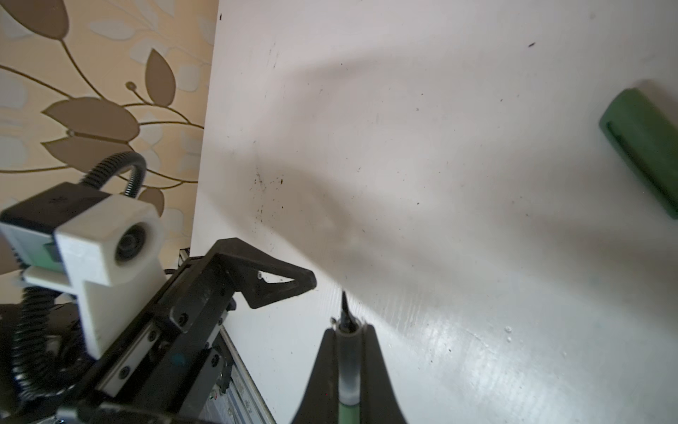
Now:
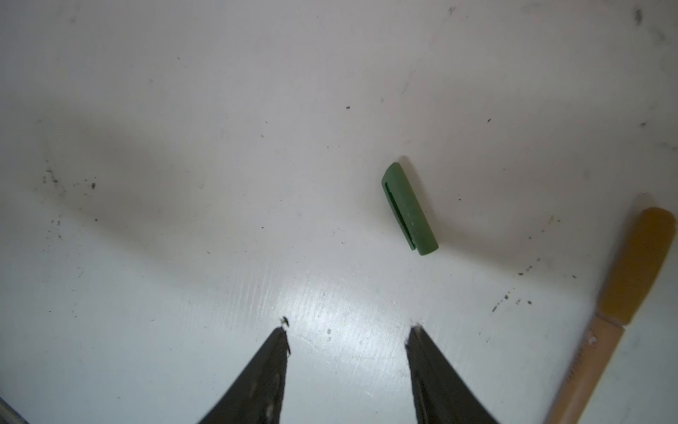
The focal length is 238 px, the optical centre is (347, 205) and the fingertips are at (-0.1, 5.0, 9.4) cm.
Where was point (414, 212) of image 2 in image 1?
[673, 155]
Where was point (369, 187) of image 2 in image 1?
[574, 137]
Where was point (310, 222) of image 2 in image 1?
[478, 193]
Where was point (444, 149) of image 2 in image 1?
out of view
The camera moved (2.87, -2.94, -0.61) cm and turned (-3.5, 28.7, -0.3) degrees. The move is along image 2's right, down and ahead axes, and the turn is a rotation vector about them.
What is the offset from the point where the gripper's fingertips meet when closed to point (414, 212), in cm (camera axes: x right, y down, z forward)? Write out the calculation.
Same point in image 1: (673, 155)
Lens distortion: small
With the camera's turn undone = (673, 155) rotated by (3.5, -28.7, 0.3) degrees = (461, 161)
Disparity in y = 161 - 212 = -51 px
Pixels from centre = 161 - 205 = -44 px
Depth = (focal length * move down - pixels from centre * move ahead) / disparity = (238 * (-2.94) - (-44) * (-0.61)) / (-51) = (-699.72 - 26.84) / (-51) = -726.56 / (-51) = 14.2 cm
Right of the camera = (x - centre x) * depth / focal length = (414 - 347) * 14.2 / 238 = 4.0 cm
Down from the camera = (y - centre y) * depth / focal length = (212 - 205) * 14.2 / 238 = 0.4 cm
Offset = (right, down, depth) - fingertips = (4.0, 0.4, 14.2) - (-0.1, 5.0, 9.4) = (4.1, -4.6, 4.8) cm
If I closed now, would that point be between the fingertips? no
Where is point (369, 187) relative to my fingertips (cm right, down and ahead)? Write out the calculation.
Same point in image 1: (574, 137)
Lens distortion: small
With the camera's turn undone = (574, 137) rotated by (3.5, -28.7, 0.3) degrees = (413, 141)
Disparity in y = 141 - 187 = -46 px
Pixels from centre = 141 - 205 = -64 px
Depth = (focal length * move down - pixels from centre * move ahead) / disparity = (238 * (-2.94) - (-64) * (-0.61)) / (-46) = (-699.72 - 39.04) / (-46) = -738.76 / (-46) = 16.1 cm
Right of the camera = (x - centre x) * depth / focal length = (369 - 347) * 16.1 / 238 = 1.5 cm
Down from the camera = (y - centre y) * depth / focal length = (187 - 205) * 16.1 / 238 = -1.2 cm
Offset = (right, down, depth) - fingertips = (1.5, -1.2, 16.1) - (-0.1, 5.0, 9.4) = (1.6, -6.2, 6.7) cm
If I closed now, would that point be between the fingertips? no
